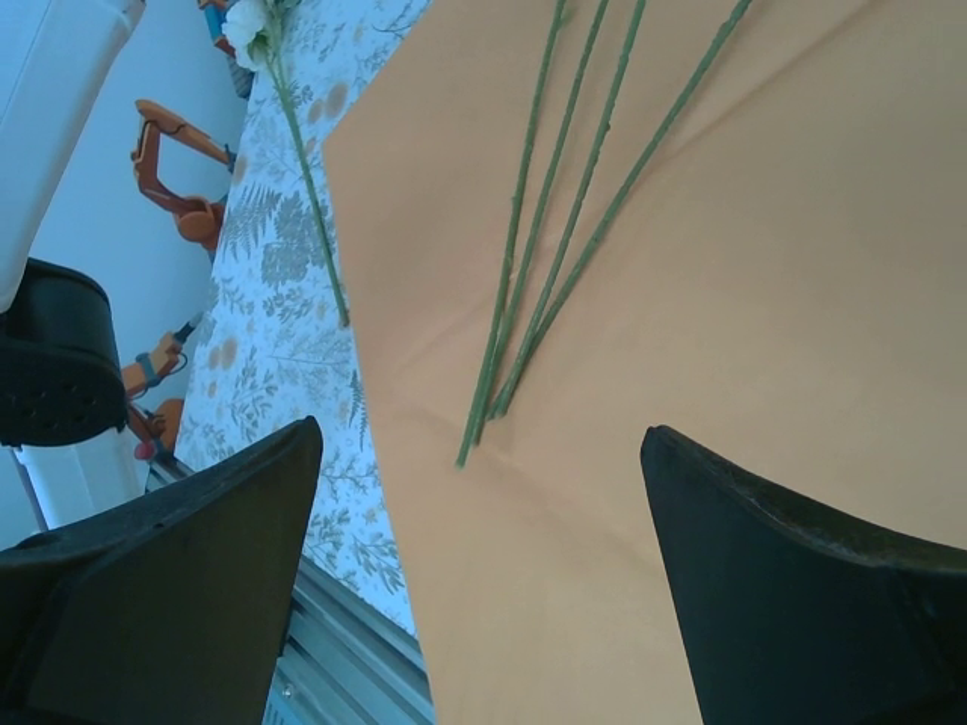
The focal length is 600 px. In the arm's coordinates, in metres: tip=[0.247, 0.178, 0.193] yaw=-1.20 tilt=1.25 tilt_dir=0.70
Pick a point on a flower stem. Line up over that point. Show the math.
Flower stem: pixel (475, 422)
Going straight down, the gripper lands at: (749, 470)
Gap right in the picture ≈ -0.169 m
Gap up in the picture ≈ 0.038 m
Picture right, in the arm's axes = (cos(yaw), sin(yaw)) = (cos(-1.20), sin(-1.20)) = (0.362, -0.932)
Picture up, in the arm's axes = (-sin(yaw), cos(yaw)) = (0.932, 0.362)
Move = gap right × picture right + gap up × picture up = -0.169 × (0.362, -0.932) + 0.038 × (0.932, 0.362) = (-0.026, 0.171) m
Target = tip + move = (0.247, 0.178) + (-0.026, 0.171) = (0.221, 0.349) m
Length of the move = √((-0.026)² + 0.171²) = 0.173 m
Lined up before the move (within 0.02 m)? 0.173 ≥ 0.02, so no
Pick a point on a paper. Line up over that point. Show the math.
Paper: pixel (766, 305)
Going straight down, the gripper lands at: (749, 470)
Gap right in the picture ≈ 0.017 m
Gap up in the picture ≈ 0.076 m
Picture right, in the arm's axes = (cos(yaw), sin(yaw)) = (cos(-1.20), sin(-1.20)) = (0.362, -0.932)
Picture up, in the arm's axes = (-sin(yaw), cos(yaw)) = (0.932, 0.362)
Move = gap right × picture right + gap up × picture up = 0.017 × (0.362, -0.932) + 0.076 × (0.932, 0.362) = (0.077, 0.012) m
Target = tip + move = (0.247, 0.178) + (0.077, 0.012) = (0.324, 0.190) m
Length of the move = √(0.077² + 0.012²) = 0.078 m
Lined up before the move (within 0.02 m)? 0.078 ≥ 0.02, so no
